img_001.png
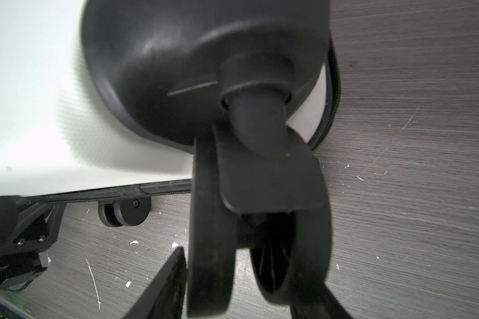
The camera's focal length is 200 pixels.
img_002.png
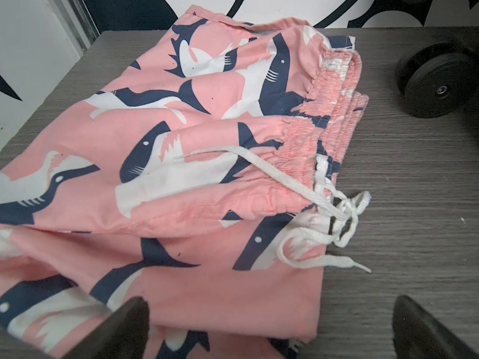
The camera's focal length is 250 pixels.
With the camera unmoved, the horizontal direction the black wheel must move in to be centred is left.
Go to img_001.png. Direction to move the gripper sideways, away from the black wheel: right.
